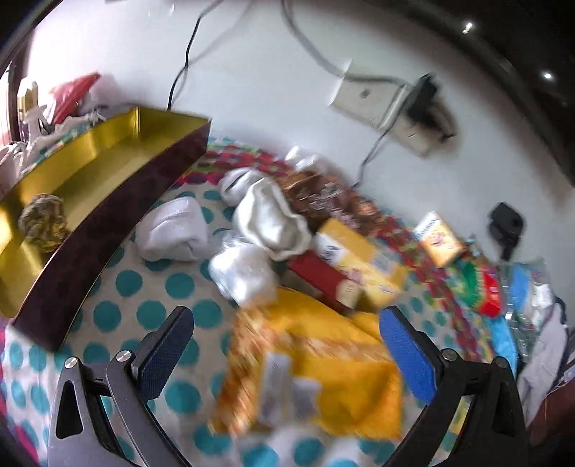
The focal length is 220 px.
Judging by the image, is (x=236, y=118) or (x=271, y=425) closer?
(x=271, y=425)

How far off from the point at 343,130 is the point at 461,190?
24.3 centimetres

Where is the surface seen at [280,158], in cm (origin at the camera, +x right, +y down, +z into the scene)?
(-1.0, -14.4, 35.9)

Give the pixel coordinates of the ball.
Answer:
[43,221]

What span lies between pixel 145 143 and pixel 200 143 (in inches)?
4.34

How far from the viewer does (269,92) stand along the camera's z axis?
0.30 m

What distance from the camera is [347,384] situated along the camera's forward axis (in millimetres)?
108

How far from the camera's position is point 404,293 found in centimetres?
23.4

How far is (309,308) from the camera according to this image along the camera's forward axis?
146 millimetres

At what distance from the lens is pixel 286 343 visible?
12.0cm

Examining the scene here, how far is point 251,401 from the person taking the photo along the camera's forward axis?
0.303 ft

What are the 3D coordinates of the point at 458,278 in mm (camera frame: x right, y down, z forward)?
(307, 62, 306)

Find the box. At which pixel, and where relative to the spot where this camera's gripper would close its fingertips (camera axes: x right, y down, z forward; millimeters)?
[108, 212], offset (-139, -61, 0)

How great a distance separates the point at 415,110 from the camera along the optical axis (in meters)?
0.21

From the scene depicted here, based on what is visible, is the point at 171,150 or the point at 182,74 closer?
the point at 171,150

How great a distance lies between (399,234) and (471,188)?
179 mm

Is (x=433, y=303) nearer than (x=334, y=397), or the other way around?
(x=334, y=397)

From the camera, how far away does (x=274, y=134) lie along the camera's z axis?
0.34m

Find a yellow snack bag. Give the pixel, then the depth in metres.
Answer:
(323, 363), 0.116 metres
